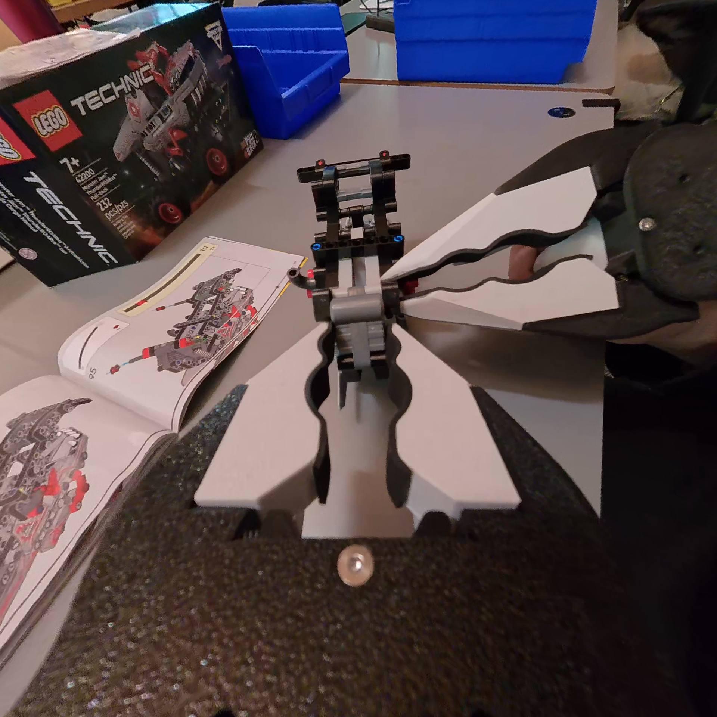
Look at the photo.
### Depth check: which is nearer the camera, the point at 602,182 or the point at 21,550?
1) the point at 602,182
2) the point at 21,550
1) the point at 602,182

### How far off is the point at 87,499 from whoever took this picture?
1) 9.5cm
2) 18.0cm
2) 18.0cm

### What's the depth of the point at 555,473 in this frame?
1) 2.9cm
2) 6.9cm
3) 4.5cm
2) 6.9cm

